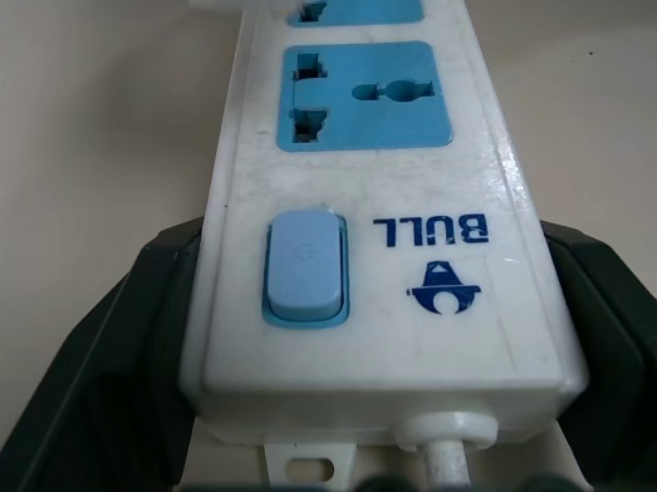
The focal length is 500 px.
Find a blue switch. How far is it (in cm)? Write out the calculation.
Pixel: (305, 294)
Opposite edges: (305, 210), (305, 328)
Apparent span = 328 − 210 = 118 px
True span ≈ 1.8 cm
Distance from the camera = focal length × true span / apparent span = 500 × 1.8 / 118 = 7.6 cm
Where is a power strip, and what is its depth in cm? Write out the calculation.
Pixel: (369, 187)
Opposite edges: (203, 241), (510, 141)
Apparent span = √((510 − 203)² + (241 − 141)²) = 323 px
True span ≈ 5.6 cm
Distance from the camera = focal length × true span / apparent span = 500 × 5.6 / 323 = 8.7 cm
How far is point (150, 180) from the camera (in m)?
0.13
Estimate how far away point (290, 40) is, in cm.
11.1
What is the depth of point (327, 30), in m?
0.11
